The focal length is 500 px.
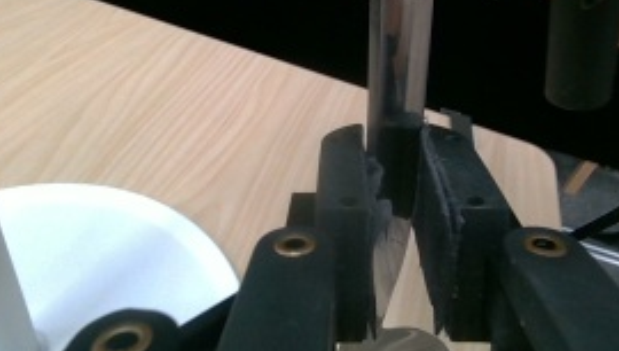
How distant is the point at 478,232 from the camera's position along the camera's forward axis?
0.074 metres

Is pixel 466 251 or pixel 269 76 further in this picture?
pixel 269 76

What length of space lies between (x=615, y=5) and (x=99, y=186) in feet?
0.946

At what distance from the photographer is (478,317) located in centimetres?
7.9

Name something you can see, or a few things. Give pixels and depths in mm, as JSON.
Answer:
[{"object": "ladle", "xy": [397, 79], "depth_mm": 92}]

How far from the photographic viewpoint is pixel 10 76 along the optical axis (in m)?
0.392

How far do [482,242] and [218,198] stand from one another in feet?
0.912

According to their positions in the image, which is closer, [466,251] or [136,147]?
[466,251]

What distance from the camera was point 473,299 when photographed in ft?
0.256

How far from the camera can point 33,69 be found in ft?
1.317

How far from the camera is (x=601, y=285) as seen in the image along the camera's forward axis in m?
0.062

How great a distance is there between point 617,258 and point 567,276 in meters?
1.487

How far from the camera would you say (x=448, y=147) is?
9.4cm

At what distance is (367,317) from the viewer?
83 millimetres

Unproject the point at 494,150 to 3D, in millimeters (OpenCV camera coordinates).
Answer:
(163, -22, 429)

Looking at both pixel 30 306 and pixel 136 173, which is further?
pixel 136 173

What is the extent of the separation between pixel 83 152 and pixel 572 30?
30.6 cm

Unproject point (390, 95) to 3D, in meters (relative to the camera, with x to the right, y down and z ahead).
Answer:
(0.016, -0.015, 0.094)
